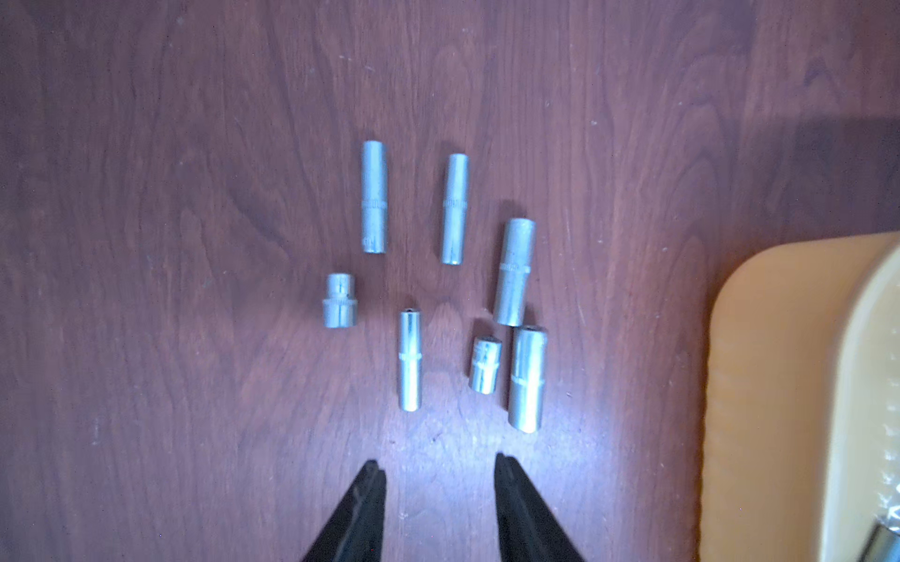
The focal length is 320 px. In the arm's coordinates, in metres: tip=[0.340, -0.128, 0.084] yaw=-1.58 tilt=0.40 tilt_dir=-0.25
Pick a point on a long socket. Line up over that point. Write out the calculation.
Long socket: pixel (410, 336)
Spot straight below the gripper: (432, 373)
Error right in the picture ≈ -0.011 m
Error up in the picture ≈ 0.022 m
Picture right, in the arm's axes = (cos(yaw), sin(yaw)) = (cos(-1.58), sin(-1.58)) = (-0.009, -1.000)
Picture up, in the arm's axes = (-sin(yaw), cos(yaw)) = (1.000, -0.009)
Move = error right × picture right + error up × picture up = -0.011 × (-0.009, -1.000) + 0.022 × (1.000, -0.009) = (0.022, 0.011) m
New position = tip + move = (0.340, -0.128) + (0.022, 0.011) = (0.362, -0.117) m
Distance to move = √(0.022² + 0.011²) = 0.025 m
Already lined up (within 0.02 m)? 0.025 ≥ 0.02, so no
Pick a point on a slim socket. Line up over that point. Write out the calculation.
Slim socket: pixel (457, 166)
Spot straight below the gripper: (432, 373)
Error right in the picture ≈ 0.012 m
Error up in the picture ≈ 0.097 m
Picture right, in the arm's axes = (cos(yaw), sin(yaw)) = (cos(-1.58), sin(-1.58)) = (-0.009, -1.000)
Picture up, in the arm's axes = (-sin(yaw), cos(yaw)) = (1.000, -0.009)
Move = error right × picture right + error up × picture up = 0.012 × (-0.009, -1.000) + 0.097 × (1.000, -0.009) = (0.097, -0.013) m
New position = tip + move = (0.340, -0.128) + (0.097, -0.013) = (0.437, -0.141) m
Distance to move = √(0.097² + (-0.013)²) = 0.098 m
Already lined up (within 0.02 m)? 0.098 ≥ 0.02, so no
